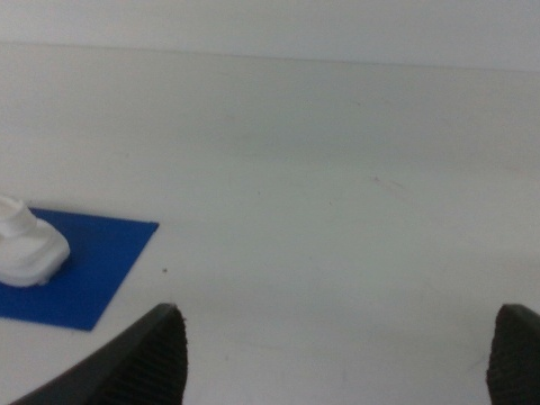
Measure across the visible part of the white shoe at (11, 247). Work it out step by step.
Physical span: about 6.0 cm
Opposite edges: (11, 197), (11, 285)
Apparent span = 285 - 197 = 88 px
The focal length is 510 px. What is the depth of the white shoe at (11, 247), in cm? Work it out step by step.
Distance from the camera = focal length * physical span / apparent span = 510 * 6.0 / 88 = 34.8 cm
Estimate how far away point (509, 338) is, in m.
0.108
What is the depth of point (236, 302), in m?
0.333
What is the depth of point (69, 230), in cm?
38.8
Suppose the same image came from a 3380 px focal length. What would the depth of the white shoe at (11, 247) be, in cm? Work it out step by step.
Distance from the camera = focal length * physical span / apparent span = 3380 * 6.0 / 88 = 230.5 cm
